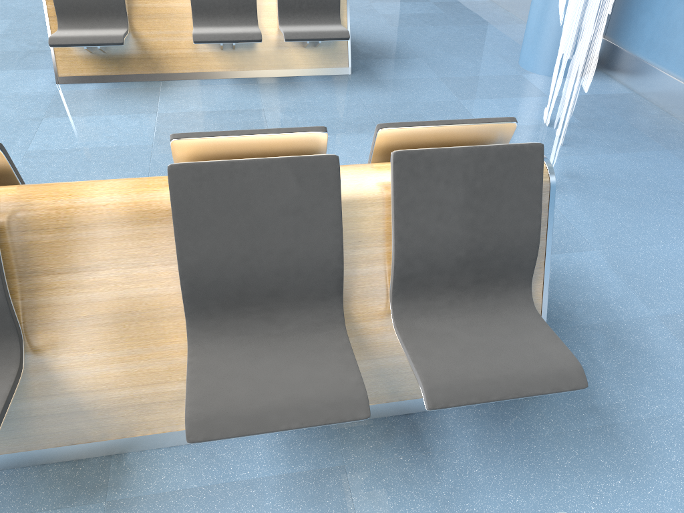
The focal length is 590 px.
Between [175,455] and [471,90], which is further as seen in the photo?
[471,90]

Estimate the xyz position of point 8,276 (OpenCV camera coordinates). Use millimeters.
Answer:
(-962, 59, 1708)

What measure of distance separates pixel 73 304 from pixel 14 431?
46cm

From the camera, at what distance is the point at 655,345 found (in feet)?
7.94

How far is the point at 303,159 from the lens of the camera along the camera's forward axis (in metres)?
1.72

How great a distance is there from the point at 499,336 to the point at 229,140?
41.1 inches

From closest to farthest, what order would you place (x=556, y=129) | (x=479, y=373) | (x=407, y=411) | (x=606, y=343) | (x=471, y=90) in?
(x=479, y=373)
(x=407, y=411)
(x=606, y=343)
(x=556, y=129)
(x=471, y=90)

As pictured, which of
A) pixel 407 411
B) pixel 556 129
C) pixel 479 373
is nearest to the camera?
pixel 479 373

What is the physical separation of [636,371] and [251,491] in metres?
1.52

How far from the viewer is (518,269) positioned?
1.97 meters

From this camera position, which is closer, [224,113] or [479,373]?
[479,373]

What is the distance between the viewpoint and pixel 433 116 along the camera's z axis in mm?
4233

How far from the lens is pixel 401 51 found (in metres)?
5.42

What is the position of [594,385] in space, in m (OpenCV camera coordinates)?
(0.95, 0.49, 2.24)

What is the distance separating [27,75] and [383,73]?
9.20 ft

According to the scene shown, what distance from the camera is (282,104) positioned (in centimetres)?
432

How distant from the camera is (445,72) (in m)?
4.99

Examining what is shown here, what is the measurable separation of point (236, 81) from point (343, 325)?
10.9 feet

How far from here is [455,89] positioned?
4.69 metres

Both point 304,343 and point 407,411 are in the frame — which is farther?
point 407,411

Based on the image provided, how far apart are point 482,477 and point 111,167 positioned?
2.68 meters

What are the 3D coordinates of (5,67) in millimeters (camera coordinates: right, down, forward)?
(-2680, -1504, 4721)

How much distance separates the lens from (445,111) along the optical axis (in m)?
4.31
